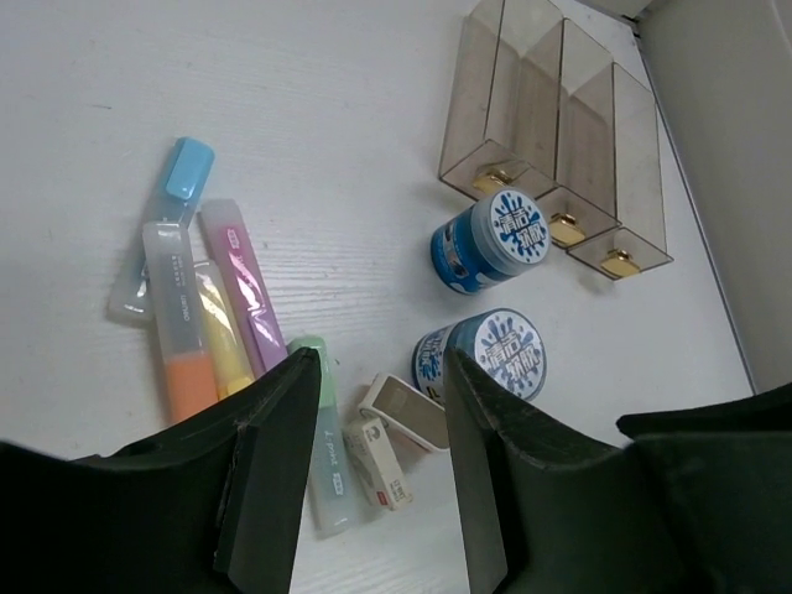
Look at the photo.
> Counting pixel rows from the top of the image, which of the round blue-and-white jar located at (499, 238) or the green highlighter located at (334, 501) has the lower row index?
the round blue-and-white jar
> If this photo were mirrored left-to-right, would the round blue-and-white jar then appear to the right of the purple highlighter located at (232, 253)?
no
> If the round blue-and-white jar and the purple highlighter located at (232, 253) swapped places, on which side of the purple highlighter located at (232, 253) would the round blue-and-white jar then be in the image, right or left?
left
